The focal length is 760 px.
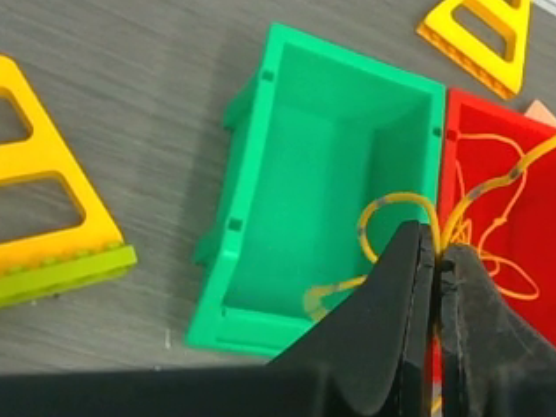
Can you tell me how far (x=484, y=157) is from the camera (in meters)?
0.525

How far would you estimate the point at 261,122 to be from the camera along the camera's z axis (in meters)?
0.428

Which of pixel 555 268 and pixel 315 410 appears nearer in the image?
pixel 315 410

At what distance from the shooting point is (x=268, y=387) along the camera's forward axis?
0.116 feet

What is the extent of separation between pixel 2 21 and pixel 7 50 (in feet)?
0.059

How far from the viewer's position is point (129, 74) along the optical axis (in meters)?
0.495

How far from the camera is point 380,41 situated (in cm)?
56.8

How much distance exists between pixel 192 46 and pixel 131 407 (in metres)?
0.494

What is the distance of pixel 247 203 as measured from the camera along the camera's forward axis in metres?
0.414

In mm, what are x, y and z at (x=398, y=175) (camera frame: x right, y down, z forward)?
(79, -22, 488)

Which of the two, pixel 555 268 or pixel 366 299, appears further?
pixel 555 268

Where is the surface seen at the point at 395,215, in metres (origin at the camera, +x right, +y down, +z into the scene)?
(0.076, 0.005, 0.484)

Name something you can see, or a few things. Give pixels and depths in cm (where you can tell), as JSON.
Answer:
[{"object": "yellow cable", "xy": [521, 168]}, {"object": "red bin", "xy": [553, 243], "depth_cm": 50.8}, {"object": "green bin", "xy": [312, 157], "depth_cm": 51.9}]

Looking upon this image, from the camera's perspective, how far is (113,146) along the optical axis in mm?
480

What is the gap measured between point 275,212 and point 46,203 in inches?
5.16

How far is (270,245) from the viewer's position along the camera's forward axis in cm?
49.4
